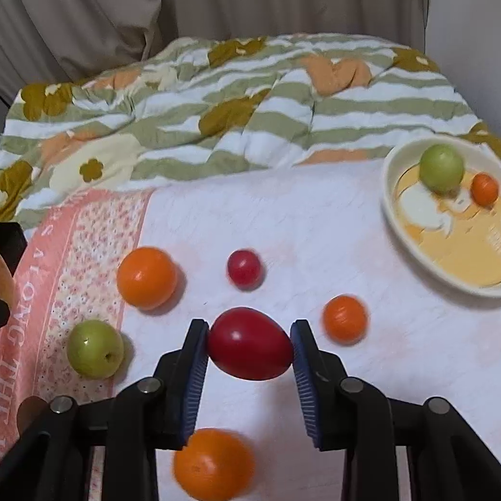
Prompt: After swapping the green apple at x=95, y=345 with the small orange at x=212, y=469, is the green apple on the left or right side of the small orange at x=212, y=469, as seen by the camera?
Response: right

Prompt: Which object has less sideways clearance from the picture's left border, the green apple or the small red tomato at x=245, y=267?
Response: the green apple

